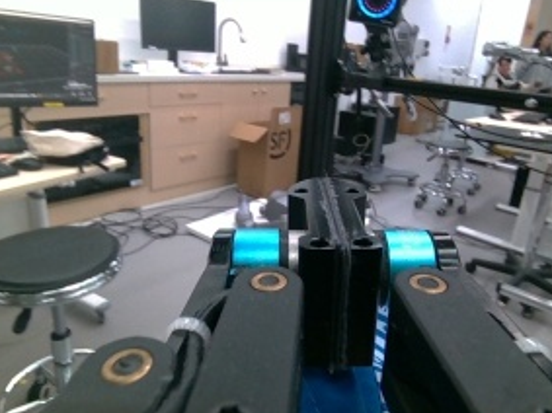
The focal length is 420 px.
How far into the scene is pixel (166, 265), counting from the camera? The camera is 6.9 feet from pixel (166, 265).
Is pixel (112, 57) further away from the camera than pixel (461, 149)? (Y/N) N
need distance pixel (104, 41) to pixel (166, 265) 4.4 feet
Depth order question: does pixel (90, 145) come after pixel (488, 189) going away from the camera? (Y/N) N
Need to know the nearer one: pixel (449, 143) or pixel (104, 41). Pixel (104, 41) is in front.
Estimate the true distance between pixel (488, 189) and pixel (112, 57). About 10.4 feet apart.
How far is pixel (90, 145) away from pixel (449, 143)? Estimated: 8.7 feet.
